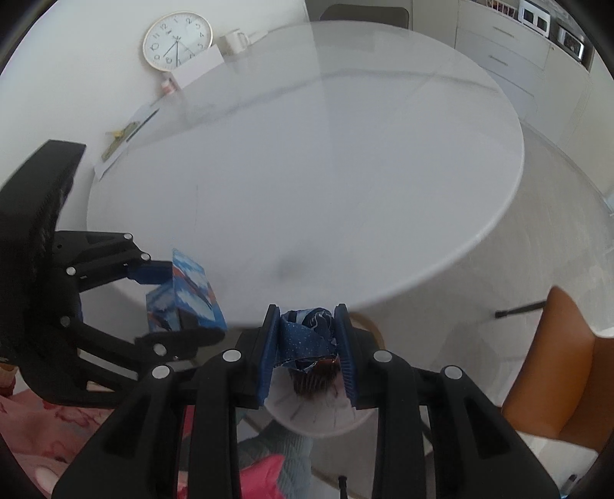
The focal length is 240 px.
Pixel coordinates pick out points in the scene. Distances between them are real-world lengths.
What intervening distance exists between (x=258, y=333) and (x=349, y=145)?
0.278 meters

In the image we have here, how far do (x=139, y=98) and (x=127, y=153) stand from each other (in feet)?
1.089

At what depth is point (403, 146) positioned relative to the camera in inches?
10.88

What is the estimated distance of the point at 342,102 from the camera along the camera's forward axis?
34.2 cm

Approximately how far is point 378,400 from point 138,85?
1.007 meters

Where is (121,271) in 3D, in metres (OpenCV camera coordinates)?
(-0.121, 0.012, 0.120)

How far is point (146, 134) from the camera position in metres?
0.477

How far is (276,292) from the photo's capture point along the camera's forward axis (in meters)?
0.231

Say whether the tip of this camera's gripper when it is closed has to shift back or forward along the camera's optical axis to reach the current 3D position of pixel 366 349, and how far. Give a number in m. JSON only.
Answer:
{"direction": "back", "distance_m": 0.046}

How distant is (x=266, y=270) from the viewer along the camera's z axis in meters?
0.243

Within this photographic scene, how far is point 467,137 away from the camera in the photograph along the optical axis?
26.5cm

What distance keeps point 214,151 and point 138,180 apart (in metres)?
0.195

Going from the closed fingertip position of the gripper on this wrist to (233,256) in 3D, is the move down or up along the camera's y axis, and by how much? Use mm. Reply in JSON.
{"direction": "up", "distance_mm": 32}

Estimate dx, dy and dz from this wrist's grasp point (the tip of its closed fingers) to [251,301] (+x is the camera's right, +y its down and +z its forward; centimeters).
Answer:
(-5.6, 1.3, 10.3)

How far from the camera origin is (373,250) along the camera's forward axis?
22.9 cm

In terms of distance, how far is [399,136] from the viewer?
0.285m

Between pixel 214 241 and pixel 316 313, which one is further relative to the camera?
pixel 214 241

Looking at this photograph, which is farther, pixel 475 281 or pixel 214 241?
pixel 475 281

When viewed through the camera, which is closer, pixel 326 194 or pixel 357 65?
pixel 326 194

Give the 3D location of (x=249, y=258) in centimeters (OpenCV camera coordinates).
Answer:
(-6.2, 0.6, 25.2)

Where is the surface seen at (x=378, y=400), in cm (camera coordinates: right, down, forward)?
(2.4, 4.9, 6.4)

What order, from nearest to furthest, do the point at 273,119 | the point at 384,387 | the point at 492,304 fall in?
1. the point at 384,387
2. the point at 273,119
3. the point at 492,304

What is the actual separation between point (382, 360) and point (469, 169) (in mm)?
294

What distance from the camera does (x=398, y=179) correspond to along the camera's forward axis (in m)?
0.256

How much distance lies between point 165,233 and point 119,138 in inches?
23.60

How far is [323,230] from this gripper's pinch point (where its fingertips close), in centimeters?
13.5

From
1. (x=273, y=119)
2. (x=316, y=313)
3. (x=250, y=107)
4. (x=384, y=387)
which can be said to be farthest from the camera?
(x=250, y=107)
